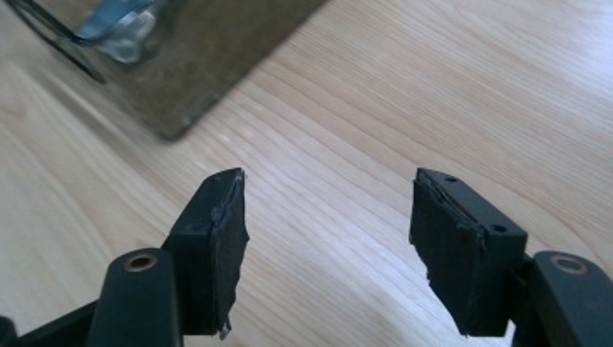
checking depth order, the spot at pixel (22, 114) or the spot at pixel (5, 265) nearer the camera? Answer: The spot at pixel (5, 265).
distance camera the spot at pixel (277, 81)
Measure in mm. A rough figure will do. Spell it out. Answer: Two hundred twenty-three millimetres.
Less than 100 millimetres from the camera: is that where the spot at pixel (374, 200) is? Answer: No.
